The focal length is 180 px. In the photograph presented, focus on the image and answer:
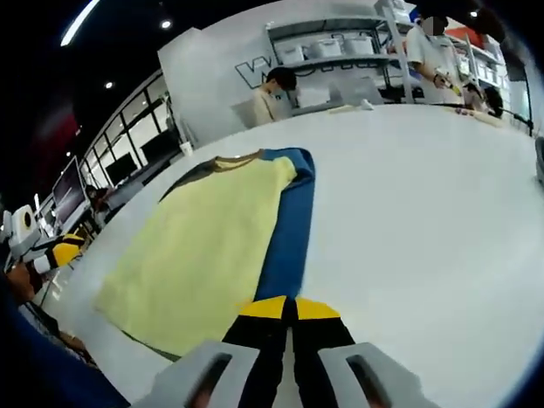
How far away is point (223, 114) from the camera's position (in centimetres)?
247.1

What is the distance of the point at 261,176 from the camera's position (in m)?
0.320

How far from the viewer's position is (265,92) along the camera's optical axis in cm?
131.1

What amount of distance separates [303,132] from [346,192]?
0.420 metres

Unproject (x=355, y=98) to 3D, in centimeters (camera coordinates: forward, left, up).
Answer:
(133.5, -72.7, 95.8)

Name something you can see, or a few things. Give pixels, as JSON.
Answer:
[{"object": "shelves", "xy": [340, 58]}]

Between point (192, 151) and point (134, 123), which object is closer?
point (192, 151)

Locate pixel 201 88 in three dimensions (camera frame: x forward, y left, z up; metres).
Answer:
(2.238, 1.075, 1.733)

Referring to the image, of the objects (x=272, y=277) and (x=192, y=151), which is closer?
(x=272, y=277)

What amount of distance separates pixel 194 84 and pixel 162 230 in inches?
111.74

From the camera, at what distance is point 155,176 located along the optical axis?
7.059ft

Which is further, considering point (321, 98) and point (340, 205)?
point (321, 98)

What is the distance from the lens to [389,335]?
0.076 m

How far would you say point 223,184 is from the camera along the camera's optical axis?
1.181 ft

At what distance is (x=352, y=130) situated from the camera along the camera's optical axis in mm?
460

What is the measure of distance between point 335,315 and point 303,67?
276.3cm

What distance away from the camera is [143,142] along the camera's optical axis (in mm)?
3380

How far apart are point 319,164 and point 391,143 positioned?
176 millimetres
